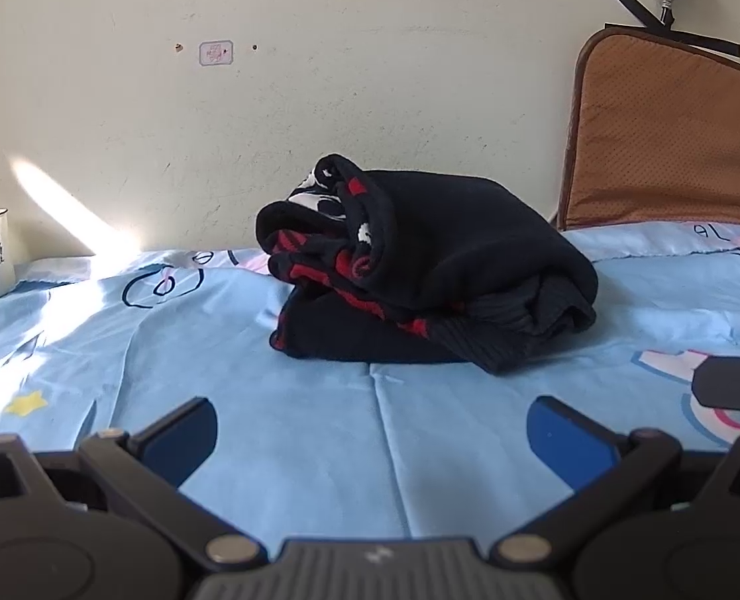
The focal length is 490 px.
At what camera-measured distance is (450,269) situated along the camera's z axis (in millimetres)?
267

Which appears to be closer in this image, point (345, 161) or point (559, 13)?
point (345, 161)

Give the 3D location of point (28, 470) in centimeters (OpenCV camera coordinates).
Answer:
(-6.3, 3.2, 7.1)

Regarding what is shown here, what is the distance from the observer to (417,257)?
26.9 centimetres

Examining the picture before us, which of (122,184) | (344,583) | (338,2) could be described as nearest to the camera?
(344,583)

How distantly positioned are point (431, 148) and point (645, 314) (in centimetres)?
27.4

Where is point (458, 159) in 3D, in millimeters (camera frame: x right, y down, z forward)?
(90, -144, 484)

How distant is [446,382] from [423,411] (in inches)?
1.10

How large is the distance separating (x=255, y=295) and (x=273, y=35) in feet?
0.843

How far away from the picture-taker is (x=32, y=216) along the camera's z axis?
45.5cm

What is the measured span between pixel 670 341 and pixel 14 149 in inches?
25.00

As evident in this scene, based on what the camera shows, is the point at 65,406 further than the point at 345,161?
No

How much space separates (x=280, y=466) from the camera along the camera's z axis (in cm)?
20.0

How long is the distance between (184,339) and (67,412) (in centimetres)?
9.9

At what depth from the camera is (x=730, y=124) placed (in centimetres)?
46.8

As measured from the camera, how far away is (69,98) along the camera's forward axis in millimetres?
414

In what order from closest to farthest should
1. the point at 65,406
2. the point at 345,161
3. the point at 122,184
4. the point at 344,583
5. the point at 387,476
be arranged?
1. the point at 344,583
2. the point at 387,476
3. the point at 65,406
4. the point at 345,161
5. the point at 122,184

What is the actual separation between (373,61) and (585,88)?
8.74 inches

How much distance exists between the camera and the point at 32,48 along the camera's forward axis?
1.259 ft

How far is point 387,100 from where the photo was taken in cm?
45.4

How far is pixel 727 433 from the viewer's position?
0.190 metres

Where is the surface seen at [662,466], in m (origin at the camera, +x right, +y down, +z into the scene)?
(0.054, 0.031, 0.076)

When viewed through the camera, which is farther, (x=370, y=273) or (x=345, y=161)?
(x=345, y=161)
